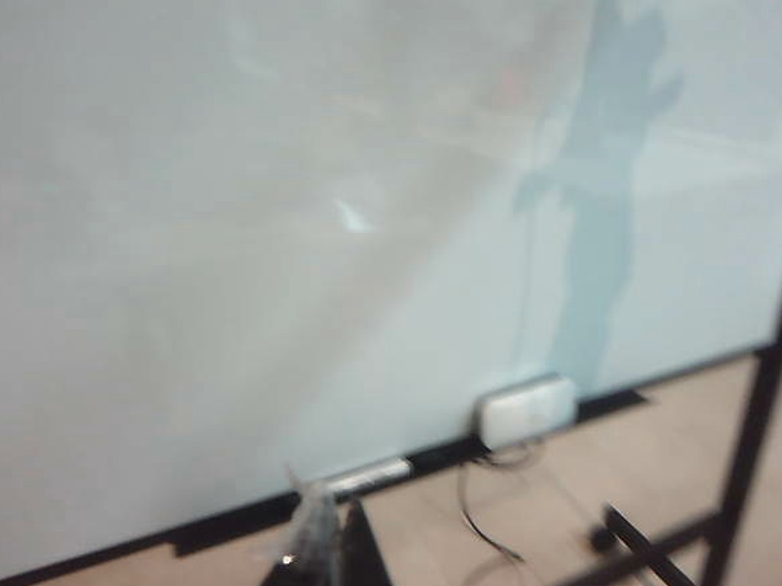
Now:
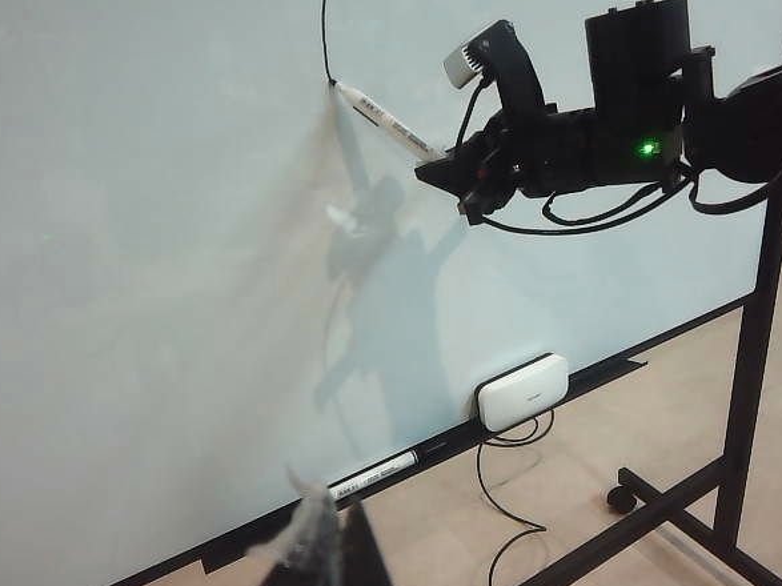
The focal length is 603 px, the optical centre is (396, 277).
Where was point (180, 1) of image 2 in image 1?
out of view
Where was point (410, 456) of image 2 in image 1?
[403, 463]
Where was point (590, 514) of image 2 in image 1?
[568, 549]
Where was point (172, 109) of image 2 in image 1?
[207, 62]
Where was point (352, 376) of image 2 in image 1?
[353, 369]
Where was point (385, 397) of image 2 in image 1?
[384, 396]
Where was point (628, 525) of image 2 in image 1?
[604, 564]
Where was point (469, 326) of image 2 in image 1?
[479, 335]
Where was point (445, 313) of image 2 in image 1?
[457, 318]
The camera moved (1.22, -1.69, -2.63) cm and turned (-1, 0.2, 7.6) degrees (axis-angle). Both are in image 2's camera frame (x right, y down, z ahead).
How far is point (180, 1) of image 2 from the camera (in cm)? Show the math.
Match in image 1: out of view, so can't triangulate
Depth ≈ 45.4 cm
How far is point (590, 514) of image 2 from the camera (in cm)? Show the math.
Match in image 1: (568, 549)
Lens distortion: small
Corrected for the turn = (568, 549) rotated by (1, -0.2, -7.6) degrees = (598, 511)
Parallax in x = 598 − 590 = 8 px, too small to triangulate
Depth ≈ 142.5 cm
